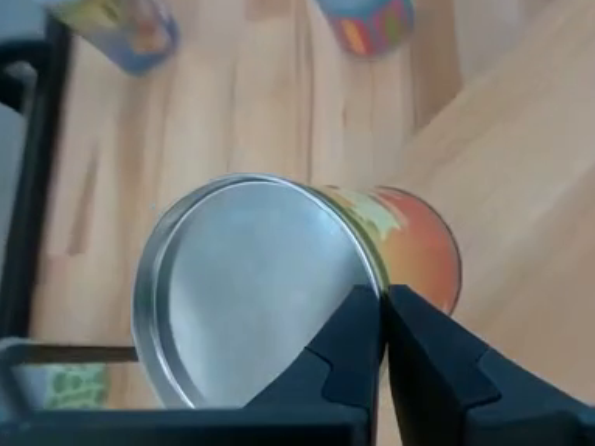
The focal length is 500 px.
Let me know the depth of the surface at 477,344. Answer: About 75 millimetres.
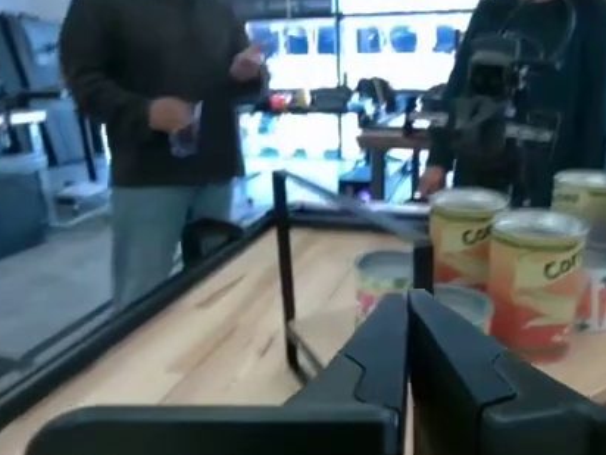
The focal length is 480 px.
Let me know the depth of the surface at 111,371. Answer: About 445 millimetres.
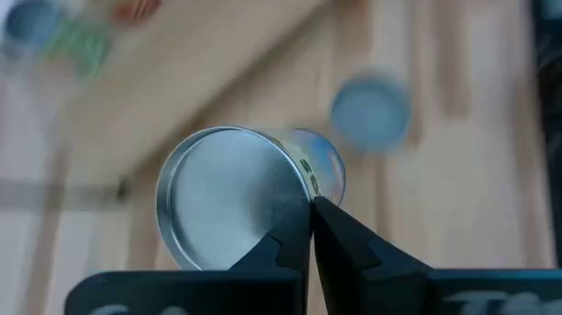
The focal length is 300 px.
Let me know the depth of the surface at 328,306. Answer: About 86 millimetres.
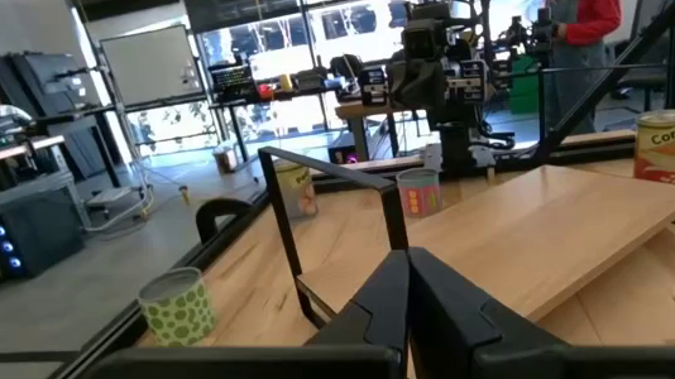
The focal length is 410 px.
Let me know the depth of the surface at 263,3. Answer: About 3861 millimetres.
